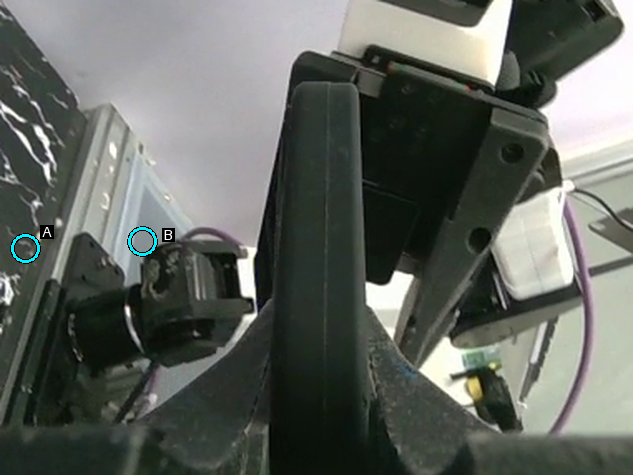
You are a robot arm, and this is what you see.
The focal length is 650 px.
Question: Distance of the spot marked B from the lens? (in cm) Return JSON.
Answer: {"result_cm": 71.2}

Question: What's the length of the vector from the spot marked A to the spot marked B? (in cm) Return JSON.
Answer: {"result_cm": 19.8}

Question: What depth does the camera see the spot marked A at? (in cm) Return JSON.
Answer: {"result_cm": 51.8}

